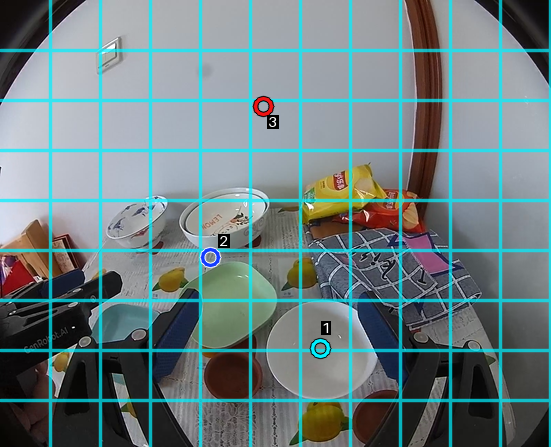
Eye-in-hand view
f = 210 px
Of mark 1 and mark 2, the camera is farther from mark 2.
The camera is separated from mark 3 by 17 in.
